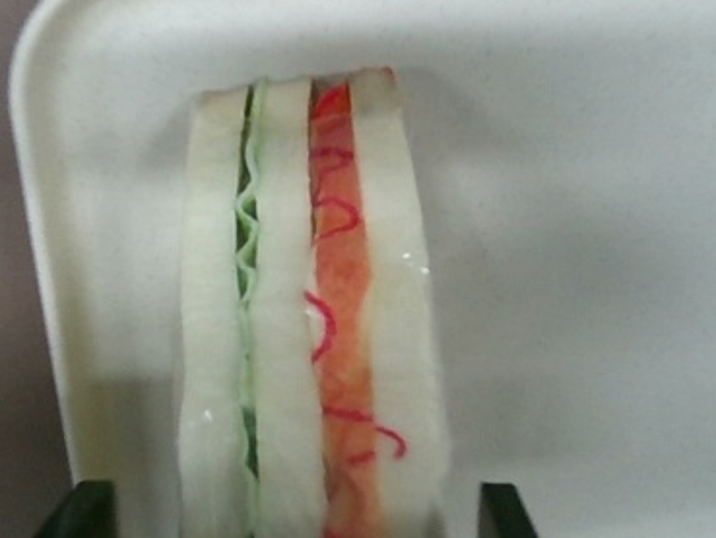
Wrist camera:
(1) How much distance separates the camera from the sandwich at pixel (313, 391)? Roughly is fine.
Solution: The distance from the camera to the sandwich at pixel (313, 391) is 0.14m.
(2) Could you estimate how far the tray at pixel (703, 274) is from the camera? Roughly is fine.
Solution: Measured from the camera, the tray at pixel (703, 274) is 0.21m away.
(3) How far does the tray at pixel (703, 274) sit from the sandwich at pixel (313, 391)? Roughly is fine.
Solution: Going straight from the sandwich at pixel (313, 391) to the tray at pixel (703, 274) covers 0.12m.
